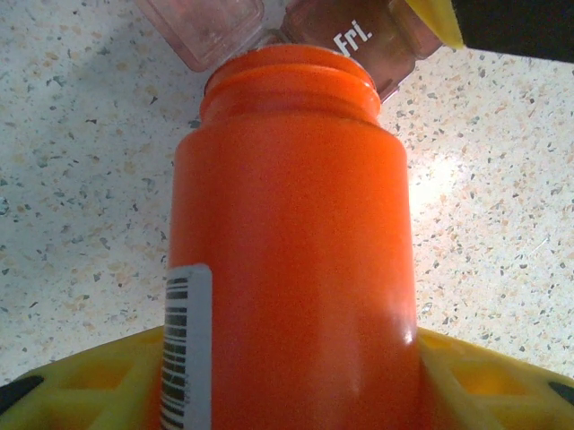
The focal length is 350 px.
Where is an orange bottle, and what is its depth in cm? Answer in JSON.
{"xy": [291, 318], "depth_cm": 5.7}
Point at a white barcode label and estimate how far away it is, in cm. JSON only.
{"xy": [186, 371], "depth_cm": 6.0}
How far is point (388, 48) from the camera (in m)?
0.109
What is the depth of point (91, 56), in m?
0.113
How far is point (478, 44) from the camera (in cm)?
7.9
